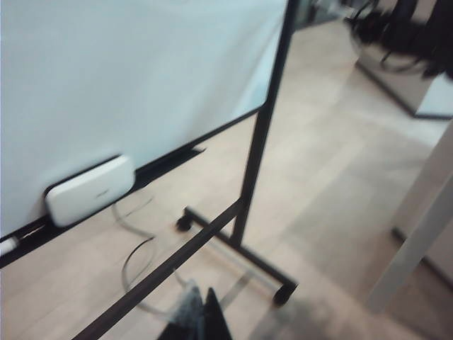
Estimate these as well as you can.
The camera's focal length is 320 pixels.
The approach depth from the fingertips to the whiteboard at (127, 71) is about 15.4 in.
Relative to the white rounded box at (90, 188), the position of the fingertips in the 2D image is lower.
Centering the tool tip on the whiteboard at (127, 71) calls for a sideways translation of 5.5 in left.
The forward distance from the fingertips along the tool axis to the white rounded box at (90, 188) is 12.4 in.
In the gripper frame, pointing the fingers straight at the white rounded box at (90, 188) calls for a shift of 7.6 in left and 6.3 in down.
